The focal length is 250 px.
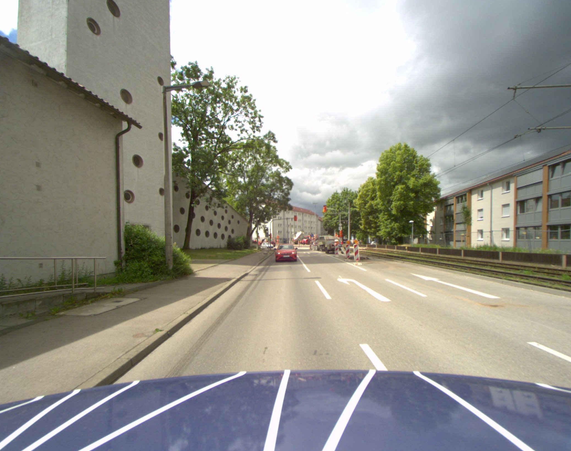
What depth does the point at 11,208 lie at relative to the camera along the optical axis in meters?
6.39

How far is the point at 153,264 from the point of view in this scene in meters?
9.62

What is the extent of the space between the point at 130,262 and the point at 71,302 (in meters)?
4.01

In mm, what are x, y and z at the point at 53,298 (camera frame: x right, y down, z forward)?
(-5885, 1853, 6335)

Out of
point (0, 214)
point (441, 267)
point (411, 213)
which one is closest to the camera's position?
point (0, 214)

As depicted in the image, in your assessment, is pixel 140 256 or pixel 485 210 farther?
pixel 485 210

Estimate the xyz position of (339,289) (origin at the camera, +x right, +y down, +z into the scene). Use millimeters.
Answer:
(1895, 2252, 8602)

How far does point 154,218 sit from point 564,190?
33.6 metres

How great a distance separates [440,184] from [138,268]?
136 ft

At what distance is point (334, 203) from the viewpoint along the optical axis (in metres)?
68.2

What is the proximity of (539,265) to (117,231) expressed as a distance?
2070cm

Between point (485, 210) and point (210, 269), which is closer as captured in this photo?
point (210, 269)

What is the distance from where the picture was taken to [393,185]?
135 ft

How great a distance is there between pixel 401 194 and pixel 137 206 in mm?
35115

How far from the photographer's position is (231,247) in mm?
34185

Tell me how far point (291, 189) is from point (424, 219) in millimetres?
24088

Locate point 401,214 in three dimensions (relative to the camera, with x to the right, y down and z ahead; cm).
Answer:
(1867, -175, 4064)

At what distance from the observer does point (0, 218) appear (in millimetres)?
6164

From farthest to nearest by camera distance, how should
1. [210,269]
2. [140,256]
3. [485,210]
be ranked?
[485,210]
[210,269]
[140,256]

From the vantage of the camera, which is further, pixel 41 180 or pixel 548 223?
pixel 548 223

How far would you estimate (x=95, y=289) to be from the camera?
7565 millimetres

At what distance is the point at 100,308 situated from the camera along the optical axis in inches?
236

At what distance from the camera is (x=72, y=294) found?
6.87 m
